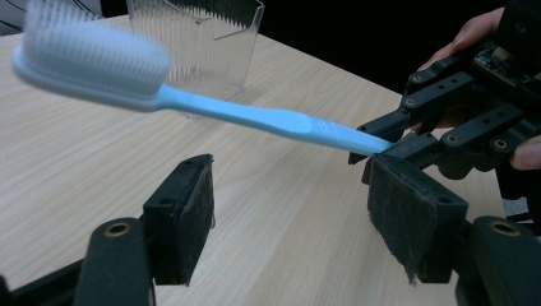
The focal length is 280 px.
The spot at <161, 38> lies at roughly 251 millimetres from the camera.
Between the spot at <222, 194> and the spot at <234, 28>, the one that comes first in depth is the spot at <222, 194>.
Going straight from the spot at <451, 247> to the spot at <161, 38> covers 265 millimetres.
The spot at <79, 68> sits 70 millimetres from the camera.
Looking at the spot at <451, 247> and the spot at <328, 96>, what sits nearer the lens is the spot at <451, 247>.
